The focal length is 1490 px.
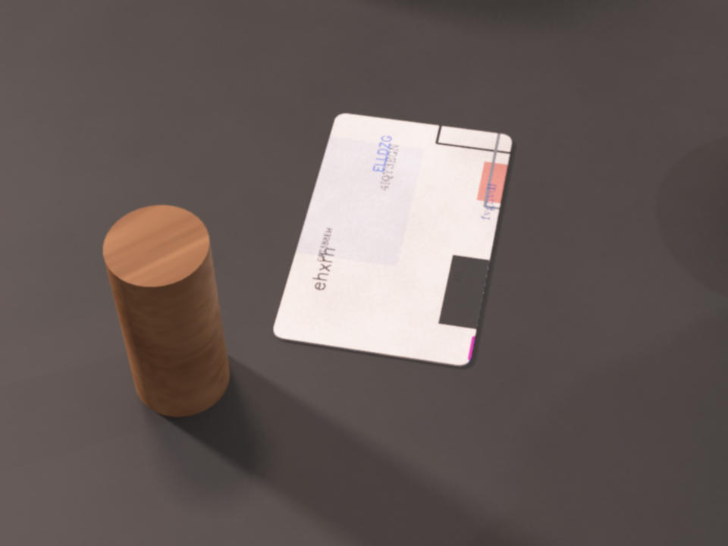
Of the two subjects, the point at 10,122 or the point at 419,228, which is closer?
the point at 419,228

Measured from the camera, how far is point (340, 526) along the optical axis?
1.205 ft

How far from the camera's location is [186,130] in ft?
1.486

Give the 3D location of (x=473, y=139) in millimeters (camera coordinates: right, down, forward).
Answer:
(33, -40, 447)

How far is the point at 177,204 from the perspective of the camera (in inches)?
17.09

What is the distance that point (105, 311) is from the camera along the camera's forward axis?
1.346ft

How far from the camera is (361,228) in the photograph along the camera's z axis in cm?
42.6

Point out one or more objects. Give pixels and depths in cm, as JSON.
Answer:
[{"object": "card", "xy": [396, 240], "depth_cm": 42.3}]

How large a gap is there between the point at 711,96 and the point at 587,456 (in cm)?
13.7

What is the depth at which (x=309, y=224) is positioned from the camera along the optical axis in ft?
1.402

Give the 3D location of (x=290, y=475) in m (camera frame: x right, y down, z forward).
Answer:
(-0.019, 0.051, 0.377)

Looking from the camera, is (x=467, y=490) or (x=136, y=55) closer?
(x=467, y=490)

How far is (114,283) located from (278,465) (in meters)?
0.065

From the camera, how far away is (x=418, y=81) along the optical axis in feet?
1.523

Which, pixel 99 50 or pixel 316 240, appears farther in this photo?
pixel 99 50

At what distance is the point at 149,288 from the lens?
13.62 inches

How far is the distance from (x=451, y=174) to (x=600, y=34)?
0.078 meters

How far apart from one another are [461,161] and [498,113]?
2.4 cm
